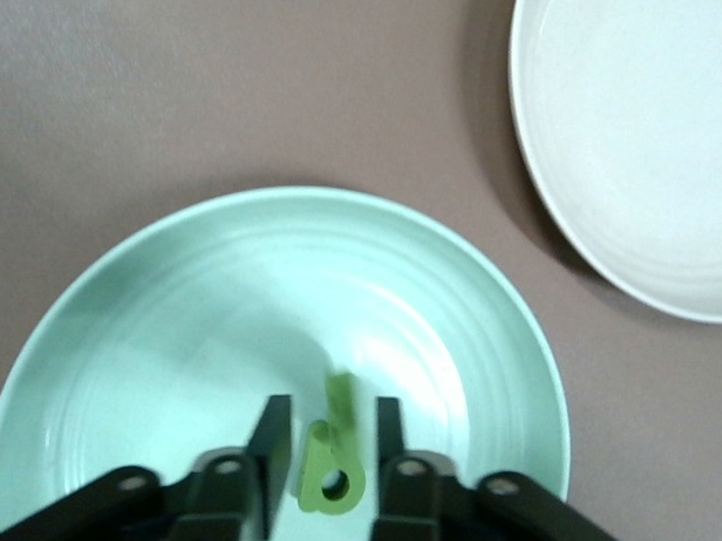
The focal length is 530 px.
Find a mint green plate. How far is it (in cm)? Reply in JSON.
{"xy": [250, 294], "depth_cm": 19.6}
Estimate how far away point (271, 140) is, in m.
0.202
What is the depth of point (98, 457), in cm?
18.6
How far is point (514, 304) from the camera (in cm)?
19.3
